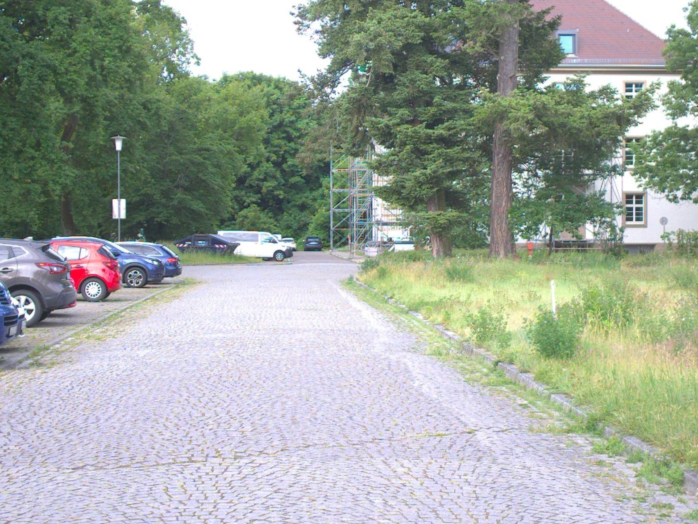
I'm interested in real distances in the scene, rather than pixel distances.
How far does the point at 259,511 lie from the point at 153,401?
6.03m

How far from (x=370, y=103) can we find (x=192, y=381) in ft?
147

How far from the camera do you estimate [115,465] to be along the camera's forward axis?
10361 millimetres

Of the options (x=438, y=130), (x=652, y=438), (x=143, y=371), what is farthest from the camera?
(x=438, y=130)

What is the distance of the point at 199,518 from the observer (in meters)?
8.38

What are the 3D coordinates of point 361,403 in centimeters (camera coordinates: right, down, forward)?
(12, 130, 1410)

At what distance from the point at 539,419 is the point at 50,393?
5195 mm

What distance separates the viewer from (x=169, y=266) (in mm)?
48196

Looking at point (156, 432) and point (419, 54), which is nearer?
point (156, 432)

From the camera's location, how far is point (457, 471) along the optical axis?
33.1 feet

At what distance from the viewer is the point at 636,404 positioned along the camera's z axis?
40.7 ft

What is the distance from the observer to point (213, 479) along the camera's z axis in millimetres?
9764

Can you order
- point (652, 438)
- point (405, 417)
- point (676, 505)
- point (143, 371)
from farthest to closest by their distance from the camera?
point (143, 371)
point (405, 417)
point (652, 438)
point (676, 505)

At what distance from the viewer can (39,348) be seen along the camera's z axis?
2232 centimetres

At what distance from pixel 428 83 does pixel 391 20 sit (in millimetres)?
2911

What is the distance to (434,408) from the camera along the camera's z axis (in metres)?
13.8

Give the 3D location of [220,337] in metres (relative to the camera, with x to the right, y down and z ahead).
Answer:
(-1.99, 1.17, 23.71)

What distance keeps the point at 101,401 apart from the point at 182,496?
560 centimetres

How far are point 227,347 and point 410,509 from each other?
12988mm

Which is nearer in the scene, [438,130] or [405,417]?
[405,417]

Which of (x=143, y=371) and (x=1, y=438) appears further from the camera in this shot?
(x=143, y=371)

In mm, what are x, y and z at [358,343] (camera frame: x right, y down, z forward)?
(134, 1182, 22353)

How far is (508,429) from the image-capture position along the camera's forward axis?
12380 mm
